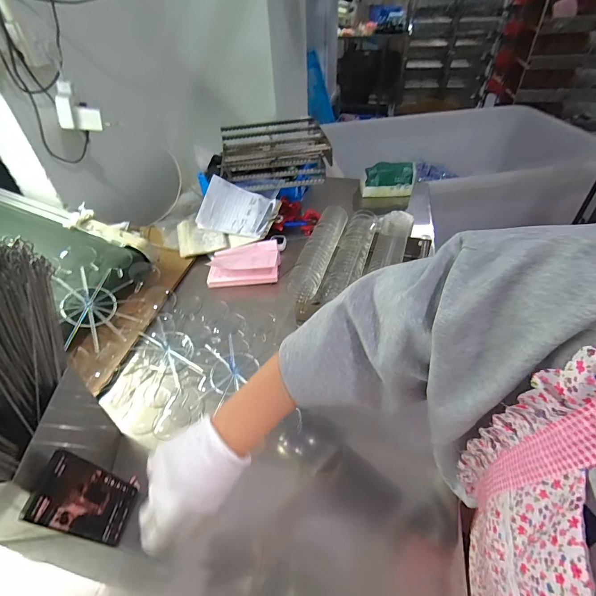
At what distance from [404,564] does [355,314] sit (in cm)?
66.4

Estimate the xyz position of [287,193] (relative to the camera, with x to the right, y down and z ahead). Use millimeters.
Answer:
(-34, -325, 1097)

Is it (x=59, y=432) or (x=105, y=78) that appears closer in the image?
(x=59, y=432)

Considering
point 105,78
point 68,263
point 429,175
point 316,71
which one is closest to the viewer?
point 68,263

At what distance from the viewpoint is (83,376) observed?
68.0cm

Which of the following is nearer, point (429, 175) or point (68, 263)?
point (68, 263)

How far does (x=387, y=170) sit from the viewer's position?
3.756ft

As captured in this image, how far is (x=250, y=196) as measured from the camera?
1.033 metres

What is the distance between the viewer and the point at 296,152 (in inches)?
41.40

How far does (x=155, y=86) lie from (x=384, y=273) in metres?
1.308

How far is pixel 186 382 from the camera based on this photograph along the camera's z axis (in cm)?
68.5

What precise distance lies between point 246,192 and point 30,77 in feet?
1.886

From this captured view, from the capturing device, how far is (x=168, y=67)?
1218mm

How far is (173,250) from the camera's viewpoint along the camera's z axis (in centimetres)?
98.1

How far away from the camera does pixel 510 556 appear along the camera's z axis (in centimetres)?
24.7

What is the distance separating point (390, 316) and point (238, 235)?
0.761 m

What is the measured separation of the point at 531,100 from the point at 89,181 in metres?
2.475

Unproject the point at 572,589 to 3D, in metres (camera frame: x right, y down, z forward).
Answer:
(0.146, 0.155, 0.187)

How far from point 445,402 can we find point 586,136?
272.6 centimetres

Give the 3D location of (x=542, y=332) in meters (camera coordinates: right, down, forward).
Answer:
(0.149, 0.021, 0.214)

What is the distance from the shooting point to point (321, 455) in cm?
95.5

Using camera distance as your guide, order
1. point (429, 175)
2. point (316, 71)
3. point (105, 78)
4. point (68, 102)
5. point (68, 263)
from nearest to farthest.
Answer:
point (68, 263) < point (68, 102) < point (105, 78) < point (429, 175) < point (316, 71)

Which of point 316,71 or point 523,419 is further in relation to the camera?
point 316,71
